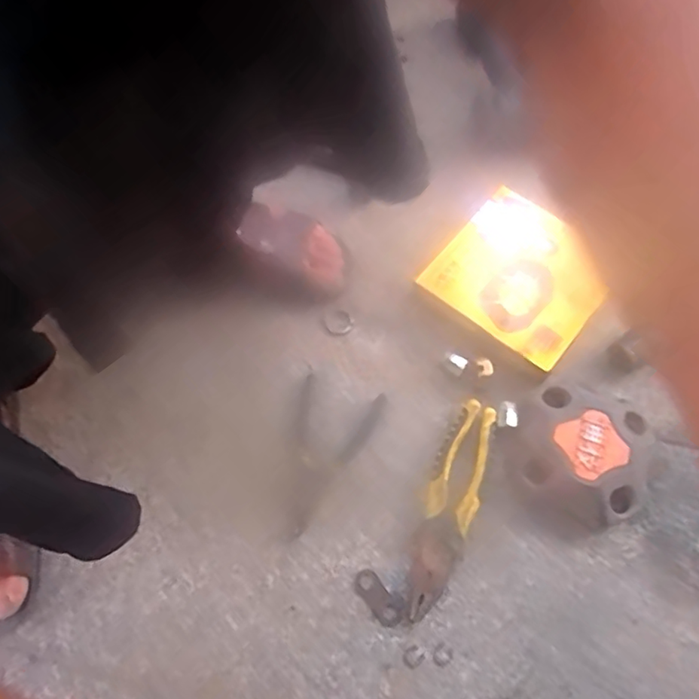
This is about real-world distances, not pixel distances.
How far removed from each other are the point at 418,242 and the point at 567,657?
0.394 metres

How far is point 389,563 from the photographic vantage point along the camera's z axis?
1.536 ft

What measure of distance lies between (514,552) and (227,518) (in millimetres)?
244

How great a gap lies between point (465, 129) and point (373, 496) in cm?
40.5

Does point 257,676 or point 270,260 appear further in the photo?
point 270,260

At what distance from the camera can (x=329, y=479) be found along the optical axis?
49.7 centimetres

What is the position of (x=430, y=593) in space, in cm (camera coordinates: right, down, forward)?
(6.6, 19.8, 45.7)

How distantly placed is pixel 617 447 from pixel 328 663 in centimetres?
29.2

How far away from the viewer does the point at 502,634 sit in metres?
0.447

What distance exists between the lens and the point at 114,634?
455 millimetres

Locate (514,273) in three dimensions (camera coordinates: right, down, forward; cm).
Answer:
(15.9, -7.3, 54.6)

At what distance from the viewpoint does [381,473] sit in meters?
0.499

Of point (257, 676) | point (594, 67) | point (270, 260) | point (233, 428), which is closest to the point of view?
point (594, 67)

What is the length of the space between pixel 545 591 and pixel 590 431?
0.136 metres

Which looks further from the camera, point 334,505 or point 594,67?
point 334,505

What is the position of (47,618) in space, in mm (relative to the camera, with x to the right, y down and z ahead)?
(-246, 219, 459)

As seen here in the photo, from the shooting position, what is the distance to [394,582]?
1.521 ft

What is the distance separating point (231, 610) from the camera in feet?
1.503

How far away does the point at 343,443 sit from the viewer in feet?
1.681

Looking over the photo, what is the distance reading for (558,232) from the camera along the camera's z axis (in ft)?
1.818

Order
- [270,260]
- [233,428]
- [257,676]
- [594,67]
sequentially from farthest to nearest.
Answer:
[270,260] → [233,428] → [257,676] → [594,67]

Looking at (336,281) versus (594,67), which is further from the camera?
(336,281)

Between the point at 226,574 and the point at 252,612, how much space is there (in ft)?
0.123
